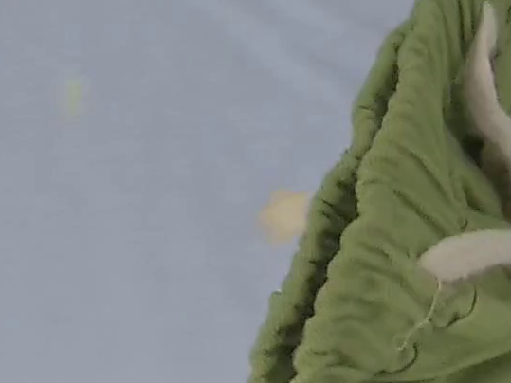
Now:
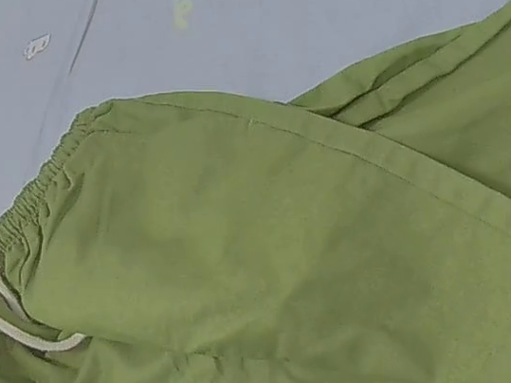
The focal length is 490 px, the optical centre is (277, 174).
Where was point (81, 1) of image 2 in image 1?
out of view
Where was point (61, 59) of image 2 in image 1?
out of view
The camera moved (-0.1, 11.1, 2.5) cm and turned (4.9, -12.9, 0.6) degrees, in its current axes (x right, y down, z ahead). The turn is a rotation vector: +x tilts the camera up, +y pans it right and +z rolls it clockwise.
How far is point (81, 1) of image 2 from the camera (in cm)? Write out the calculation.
In image 1: out of view, so can't triangulate
Estimated depth ~ 53.8 cm
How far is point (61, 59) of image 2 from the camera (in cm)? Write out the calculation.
In image 1: out of view, so can't triangulate
Estimated depth ~ 49.6 cm
